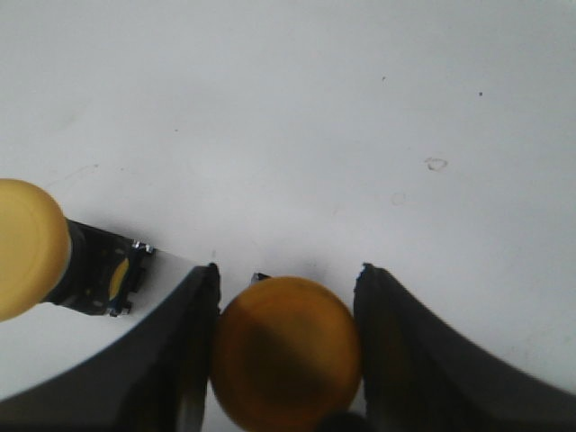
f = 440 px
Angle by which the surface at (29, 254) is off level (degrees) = 3 deg
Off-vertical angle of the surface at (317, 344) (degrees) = 80 deg
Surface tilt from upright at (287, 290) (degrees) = 57 deg
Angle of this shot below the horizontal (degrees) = 77 deg
